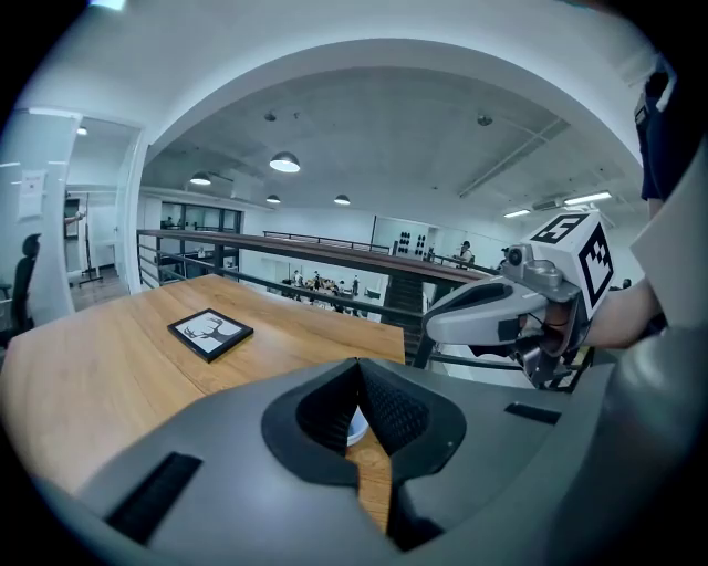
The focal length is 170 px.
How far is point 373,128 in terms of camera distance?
2712 mm

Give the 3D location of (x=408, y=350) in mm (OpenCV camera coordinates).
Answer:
(261, 332, 734)

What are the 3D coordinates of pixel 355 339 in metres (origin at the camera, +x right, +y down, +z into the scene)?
(0.007, 0.177, 0.483)

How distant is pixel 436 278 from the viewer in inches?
23.75

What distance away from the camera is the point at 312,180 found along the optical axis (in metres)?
5.26

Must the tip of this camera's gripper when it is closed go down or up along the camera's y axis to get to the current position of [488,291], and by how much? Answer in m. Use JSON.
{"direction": "up", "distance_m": 0.042}

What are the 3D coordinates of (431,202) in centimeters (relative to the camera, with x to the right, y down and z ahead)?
(255.3, -254.4, 486.9)

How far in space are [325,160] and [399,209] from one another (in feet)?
9.14

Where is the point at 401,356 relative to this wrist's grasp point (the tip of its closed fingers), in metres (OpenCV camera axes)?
(0.124, 0.158, 0.324)

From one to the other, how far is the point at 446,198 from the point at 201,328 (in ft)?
20.36

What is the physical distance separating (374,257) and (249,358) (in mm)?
546

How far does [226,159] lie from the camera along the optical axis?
11.228 ft

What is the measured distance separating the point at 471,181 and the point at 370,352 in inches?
224.83

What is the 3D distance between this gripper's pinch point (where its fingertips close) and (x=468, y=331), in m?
0.09

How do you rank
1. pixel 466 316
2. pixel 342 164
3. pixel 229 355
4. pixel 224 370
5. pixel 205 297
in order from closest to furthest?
pixel 466 316, pixel 224 370, pixel 229 355, pixel 205 297, pixel 342 164

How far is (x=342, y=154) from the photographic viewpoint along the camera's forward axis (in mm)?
3774

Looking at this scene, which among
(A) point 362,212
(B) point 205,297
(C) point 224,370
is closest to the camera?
(C) point 224,370

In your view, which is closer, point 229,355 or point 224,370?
point 224,370

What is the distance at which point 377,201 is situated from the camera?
17.276ft

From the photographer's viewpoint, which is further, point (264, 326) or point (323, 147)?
point (323, 147)

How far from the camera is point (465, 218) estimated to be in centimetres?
484.9

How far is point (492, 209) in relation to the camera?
4498 mm

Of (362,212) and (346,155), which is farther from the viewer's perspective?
(362,212)

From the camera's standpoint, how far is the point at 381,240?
234.28 inches

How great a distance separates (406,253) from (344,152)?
12.710 ft

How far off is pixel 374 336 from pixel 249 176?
6096mm

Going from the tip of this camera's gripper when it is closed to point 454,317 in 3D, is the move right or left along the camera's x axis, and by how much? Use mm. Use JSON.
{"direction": "right", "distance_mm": 77}
